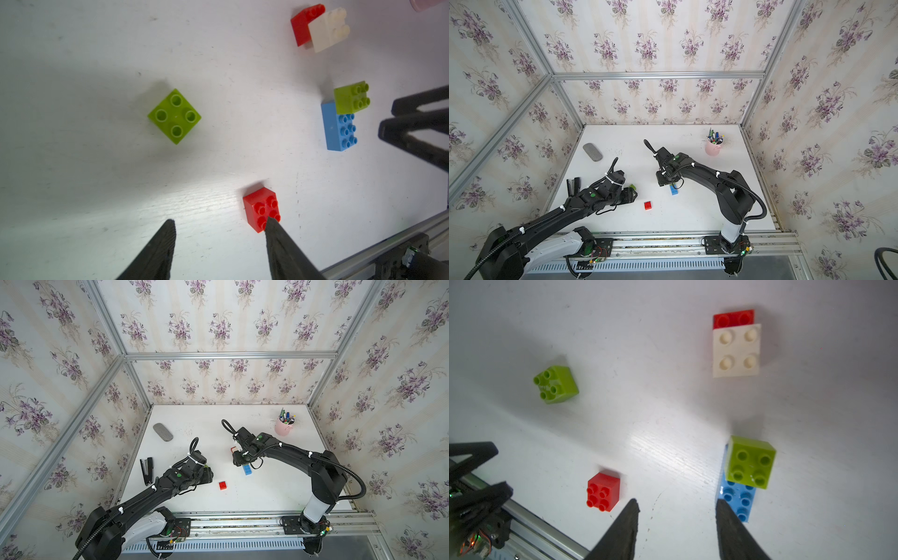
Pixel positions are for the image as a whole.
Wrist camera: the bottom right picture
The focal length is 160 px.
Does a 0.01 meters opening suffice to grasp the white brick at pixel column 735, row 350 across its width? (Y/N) N.
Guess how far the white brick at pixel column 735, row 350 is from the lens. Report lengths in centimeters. Roughly 10.9 centimeters.
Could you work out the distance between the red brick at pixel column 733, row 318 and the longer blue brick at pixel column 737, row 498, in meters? Roughly 0.146 meters.
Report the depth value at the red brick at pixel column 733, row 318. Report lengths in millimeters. Roughly 121 millimeters.
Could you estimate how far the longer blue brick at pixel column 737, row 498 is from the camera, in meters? Roughly 0.150 meters.
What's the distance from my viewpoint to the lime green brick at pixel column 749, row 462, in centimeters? Roughly 12.3 centimeters.
